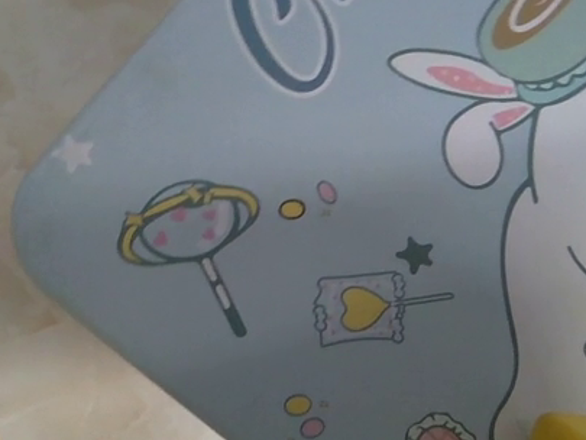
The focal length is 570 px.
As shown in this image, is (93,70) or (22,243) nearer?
(22,243)

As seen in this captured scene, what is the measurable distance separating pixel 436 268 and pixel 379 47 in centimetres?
3.7

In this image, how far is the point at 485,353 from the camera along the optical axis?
0.094 m

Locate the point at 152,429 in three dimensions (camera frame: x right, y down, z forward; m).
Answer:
(-0.039, 0.058, 0.155)

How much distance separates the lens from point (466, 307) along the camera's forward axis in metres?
0.094

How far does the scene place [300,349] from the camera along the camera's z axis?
3.52 inches

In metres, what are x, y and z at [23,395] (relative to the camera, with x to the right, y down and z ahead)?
(-0.074, 0.048, 0.151)

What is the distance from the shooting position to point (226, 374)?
0.087 metres

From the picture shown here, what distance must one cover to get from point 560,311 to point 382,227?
0.033 metres

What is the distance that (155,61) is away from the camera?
90 millimetres

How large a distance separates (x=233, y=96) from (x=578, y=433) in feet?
0.237

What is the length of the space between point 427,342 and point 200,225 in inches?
1.61

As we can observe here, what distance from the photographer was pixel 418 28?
96mm

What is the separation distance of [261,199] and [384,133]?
23mm

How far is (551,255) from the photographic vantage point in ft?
0.317

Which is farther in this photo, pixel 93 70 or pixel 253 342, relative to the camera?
pixel 93 70

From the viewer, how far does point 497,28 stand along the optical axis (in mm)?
98

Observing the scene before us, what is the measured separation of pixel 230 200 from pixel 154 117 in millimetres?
18

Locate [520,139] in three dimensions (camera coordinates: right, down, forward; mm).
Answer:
(38, -13, 97)

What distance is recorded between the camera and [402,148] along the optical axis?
0.094 m
